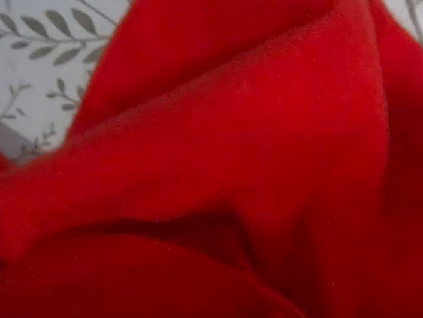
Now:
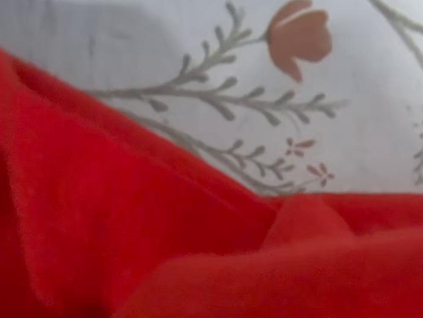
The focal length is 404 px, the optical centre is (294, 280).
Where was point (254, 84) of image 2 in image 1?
out of view
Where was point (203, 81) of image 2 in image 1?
out of view
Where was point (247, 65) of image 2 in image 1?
out of view
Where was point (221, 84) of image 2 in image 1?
out of view
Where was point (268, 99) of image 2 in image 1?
out of view
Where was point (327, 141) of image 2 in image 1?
out of view
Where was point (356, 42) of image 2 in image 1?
out of view
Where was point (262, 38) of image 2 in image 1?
out of view
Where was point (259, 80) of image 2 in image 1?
out of view
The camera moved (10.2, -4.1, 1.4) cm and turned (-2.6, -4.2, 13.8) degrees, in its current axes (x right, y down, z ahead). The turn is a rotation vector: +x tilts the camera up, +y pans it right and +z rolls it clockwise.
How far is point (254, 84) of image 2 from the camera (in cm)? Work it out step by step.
Same point in image 1: out of view, so can't triangulate
Estimated depth ≈ 9.4 cm
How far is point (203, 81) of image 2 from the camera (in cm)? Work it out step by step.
Same point in image 1: out of view, so can't triangulate
Estimated depth ≈ 9.5 cm
